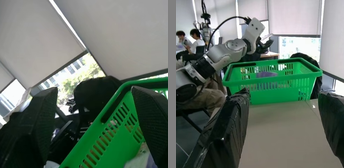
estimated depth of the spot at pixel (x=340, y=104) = 0.070 meters
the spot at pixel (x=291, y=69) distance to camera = 0.772 meters
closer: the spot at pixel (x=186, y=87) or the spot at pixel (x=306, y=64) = The spot at pixel (x=186, y=87)
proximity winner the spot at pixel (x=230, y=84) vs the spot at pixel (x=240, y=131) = The spot at pixel (x=240, y=131)
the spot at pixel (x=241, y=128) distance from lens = 0.075 meters
